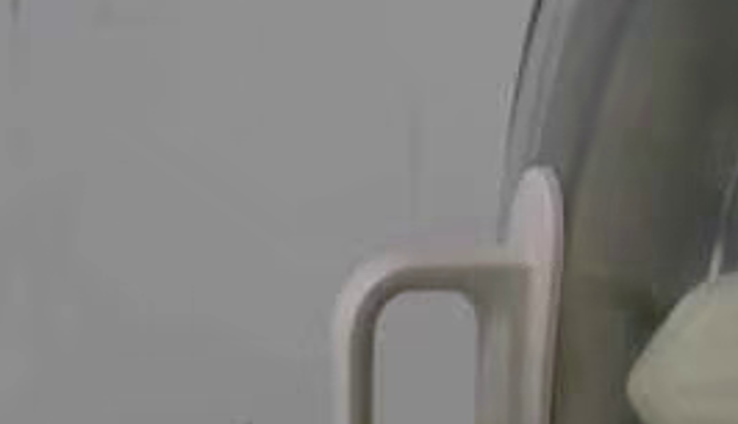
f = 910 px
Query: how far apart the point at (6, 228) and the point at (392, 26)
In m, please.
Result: 0.237 metres
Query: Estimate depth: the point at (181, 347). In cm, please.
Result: 49.8 centimetres
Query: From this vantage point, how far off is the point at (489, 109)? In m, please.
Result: 0.515 metres
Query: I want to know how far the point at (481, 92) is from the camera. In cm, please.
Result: 51.4 centimetres
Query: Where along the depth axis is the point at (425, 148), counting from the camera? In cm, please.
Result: 51.1 centimetres
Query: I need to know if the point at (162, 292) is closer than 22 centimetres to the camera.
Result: nope
